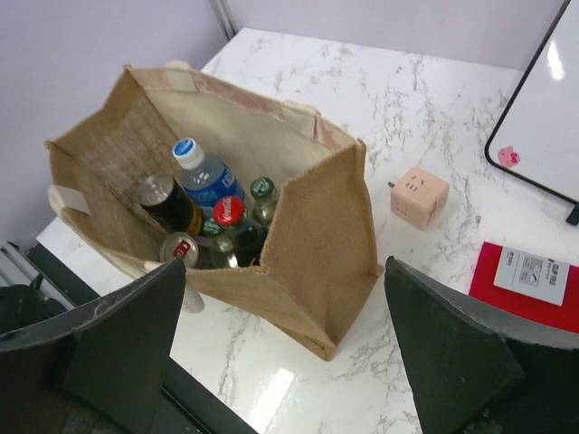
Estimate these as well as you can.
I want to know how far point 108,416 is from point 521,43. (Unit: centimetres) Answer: roughly 73.4 cm
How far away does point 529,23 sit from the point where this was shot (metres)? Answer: roughly 0.548 m
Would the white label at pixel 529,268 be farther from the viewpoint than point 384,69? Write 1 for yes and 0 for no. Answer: 0
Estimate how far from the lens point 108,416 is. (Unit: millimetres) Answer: roughly 86 mm
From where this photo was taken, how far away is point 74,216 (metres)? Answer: roughly 0.335 m
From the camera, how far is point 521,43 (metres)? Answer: roughly 0.577 m
